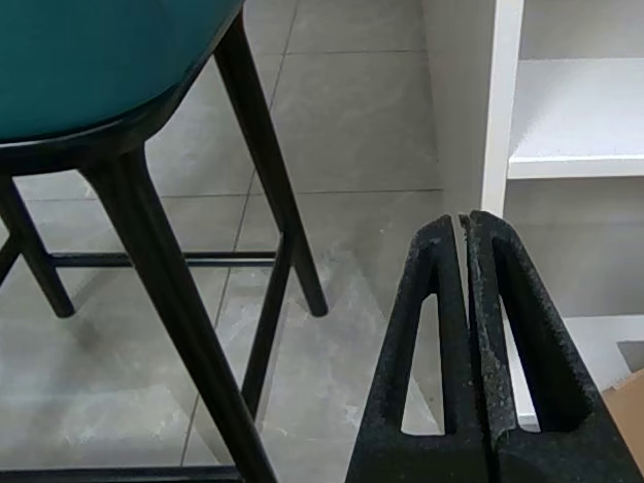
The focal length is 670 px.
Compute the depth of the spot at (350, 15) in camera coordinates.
Approximately 181.2 cm
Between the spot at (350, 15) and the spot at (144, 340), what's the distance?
Approximately 114.9 cm
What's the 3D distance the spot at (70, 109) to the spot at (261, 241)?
Approximately 75.2 cm
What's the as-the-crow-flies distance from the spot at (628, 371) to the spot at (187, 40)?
Approximately 58.4 cm
